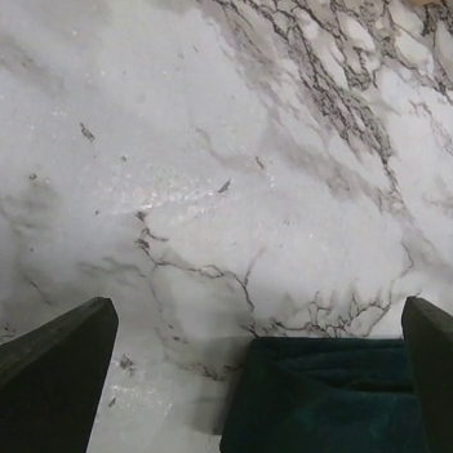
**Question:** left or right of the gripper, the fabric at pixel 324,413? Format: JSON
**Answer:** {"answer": "right"}

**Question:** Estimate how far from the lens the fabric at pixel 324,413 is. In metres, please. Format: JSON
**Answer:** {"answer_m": 0.189}

